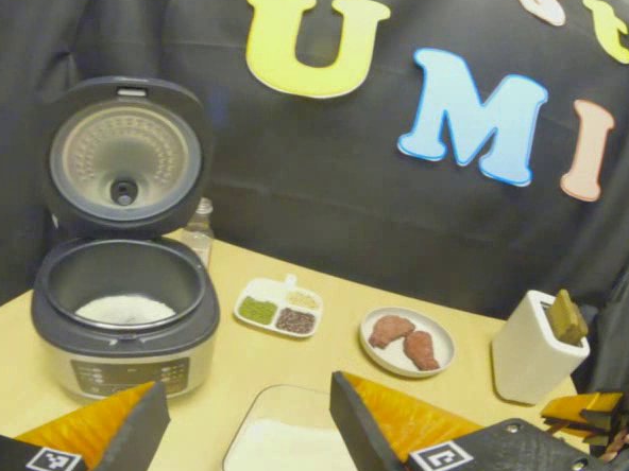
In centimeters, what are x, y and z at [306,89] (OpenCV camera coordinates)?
(-0.6, -40.4, 76.3)

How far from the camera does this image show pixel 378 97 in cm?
76.1

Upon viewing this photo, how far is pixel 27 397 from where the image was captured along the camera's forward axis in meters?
0.290

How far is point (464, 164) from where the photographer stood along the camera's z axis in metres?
0.793

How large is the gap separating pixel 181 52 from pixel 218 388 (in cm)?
90.8

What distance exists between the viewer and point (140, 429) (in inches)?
3.71

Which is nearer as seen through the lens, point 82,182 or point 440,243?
point 82,182

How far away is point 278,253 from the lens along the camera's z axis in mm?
931

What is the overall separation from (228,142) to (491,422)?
3.102 feet

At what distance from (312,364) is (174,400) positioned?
25.1 centimetres

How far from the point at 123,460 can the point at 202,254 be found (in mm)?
610

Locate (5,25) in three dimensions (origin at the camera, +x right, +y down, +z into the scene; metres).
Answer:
(-0.756, -0.631, 0.424)

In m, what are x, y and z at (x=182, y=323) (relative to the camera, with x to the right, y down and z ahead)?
(-0.153, 0.120, 0.368)

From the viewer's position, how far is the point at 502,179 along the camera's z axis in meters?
0.784

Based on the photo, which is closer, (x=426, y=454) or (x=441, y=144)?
(x=426, y=454)

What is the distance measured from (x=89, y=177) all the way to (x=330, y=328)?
0.550 metres

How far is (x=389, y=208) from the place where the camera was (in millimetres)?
854

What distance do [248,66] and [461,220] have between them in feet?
2.338

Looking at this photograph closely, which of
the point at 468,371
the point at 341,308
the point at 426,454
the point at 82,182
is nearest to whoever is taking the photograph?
the point at 426,454

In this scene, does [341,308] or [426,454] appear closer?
[426,454]

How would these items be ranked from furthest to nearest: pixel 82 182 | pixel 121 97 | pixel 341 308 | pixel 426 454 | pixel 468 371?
pixel 341 308
pixel 468 371
pixel 82 182
pixel 121 97
pixel 426 454

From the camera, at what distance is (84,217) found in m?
0.425

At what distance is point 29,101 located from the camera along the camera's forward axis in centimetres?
61.4
